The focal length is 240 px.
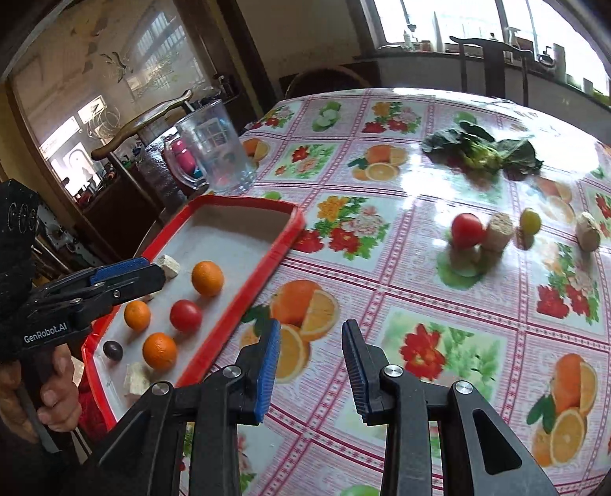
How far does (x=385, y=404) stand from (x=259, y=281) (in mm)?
159

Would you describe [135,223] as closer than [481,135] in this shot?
No

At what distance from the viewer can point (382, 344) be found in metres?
0.155

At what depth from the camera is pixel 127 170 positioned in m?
0.583

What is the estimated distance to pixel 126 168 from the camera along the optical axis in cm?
57.9

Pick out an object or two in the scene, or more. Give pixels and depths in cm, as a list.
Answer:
- table (420, 292): 17.3 cm

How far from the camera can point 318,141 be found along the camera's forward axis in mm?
388

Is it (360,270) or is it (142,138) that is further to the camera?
(142,138)

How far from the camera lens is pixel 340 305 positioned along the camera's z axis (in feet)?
0.615

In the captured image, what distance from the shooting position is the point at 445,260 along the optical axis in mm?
184

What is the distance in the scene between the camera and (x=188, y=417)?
0.197 feet

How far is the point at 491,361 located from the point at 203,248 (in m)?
0.327

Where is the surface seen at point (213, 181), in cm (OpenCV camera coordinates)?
(-14.7, -10.9, 35.9)

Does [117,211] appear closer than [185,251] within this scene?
No

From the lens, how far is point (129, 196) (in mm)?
939

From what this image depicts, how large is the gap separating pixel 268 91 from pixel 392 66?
912mm

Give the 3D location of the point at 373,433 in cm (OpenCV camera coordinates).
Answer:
(4.3, 11.5, 11.5)

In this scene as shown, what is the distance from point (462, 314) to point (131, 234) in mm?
1347
